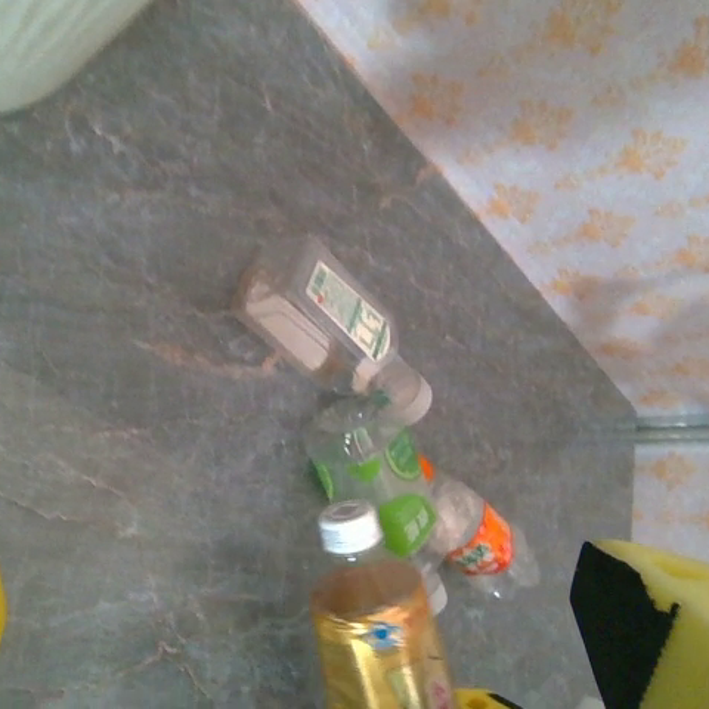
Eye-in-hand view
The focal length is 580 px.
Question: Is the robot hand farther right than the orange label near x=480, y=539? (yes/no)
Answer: No.

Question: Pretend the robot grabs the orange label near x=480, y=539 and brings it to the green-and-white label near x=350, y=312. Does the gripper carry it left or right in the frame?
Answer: left

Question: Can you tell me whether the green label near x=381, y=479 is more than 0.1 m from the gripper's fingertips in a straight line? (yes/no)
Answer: Yes.

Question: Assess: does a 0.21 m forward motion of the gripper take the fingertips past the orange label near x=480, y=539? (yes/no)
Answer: No.

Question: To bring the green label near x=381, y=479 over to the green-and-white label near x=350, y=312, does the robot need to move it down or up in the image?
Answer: up

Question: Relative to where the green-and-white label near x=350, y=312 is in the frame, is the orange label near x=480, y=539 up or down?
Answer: down

